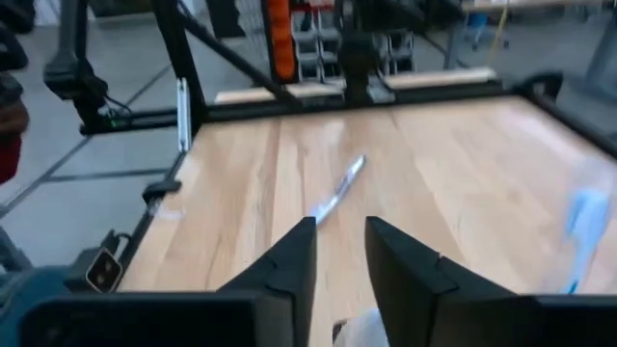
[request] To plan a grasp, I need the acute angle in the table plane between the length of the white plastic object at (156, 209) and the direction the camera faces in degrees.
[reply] 62
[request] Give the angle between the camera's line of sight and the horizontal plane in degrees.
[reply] 37
